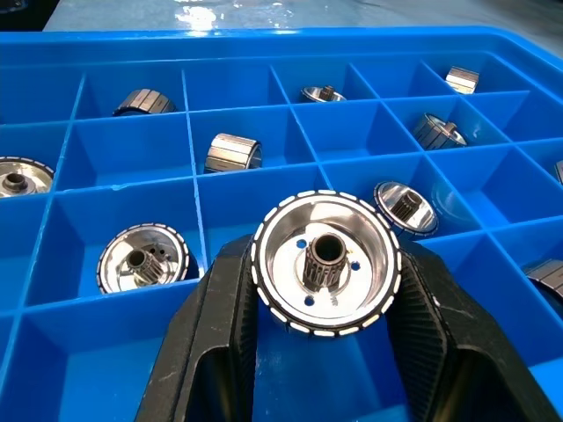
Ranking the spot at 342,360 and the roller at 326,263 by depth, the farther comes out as the spot at 342,360.
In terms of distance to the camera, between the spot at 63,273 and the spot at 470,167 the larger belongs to the spot at 470,167.
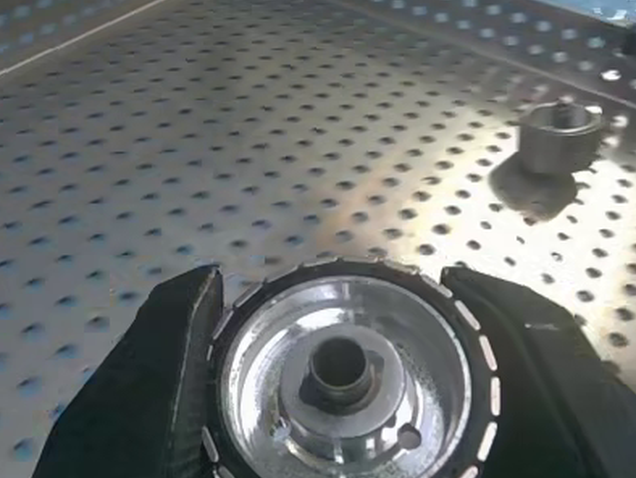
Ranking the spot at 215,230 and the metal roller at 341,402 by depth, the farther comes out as the spot at 215,230.
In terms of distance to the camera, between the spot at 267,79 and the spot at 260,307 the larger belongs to the spot at 267,79.
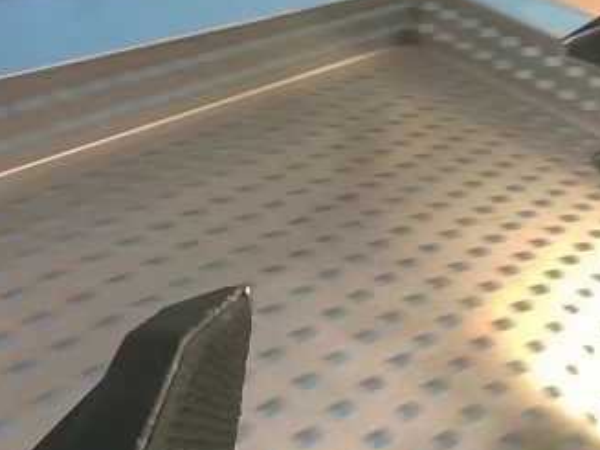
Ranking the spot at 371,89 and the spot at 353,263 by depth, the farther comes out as the spot at 371,89.
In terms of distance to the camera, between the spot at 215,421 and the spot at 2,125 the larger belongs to the spot at 2,125.
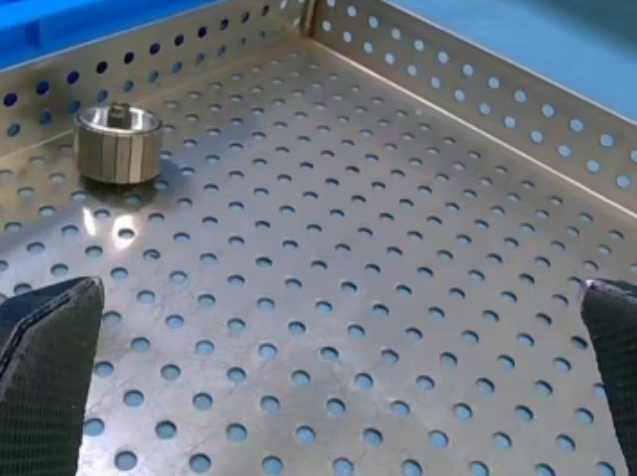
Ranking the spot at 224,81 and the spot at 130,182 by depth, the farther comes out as the spot at 224,81.
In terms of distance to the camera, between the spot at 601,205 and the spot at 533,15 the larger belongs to the spot at 533,15.
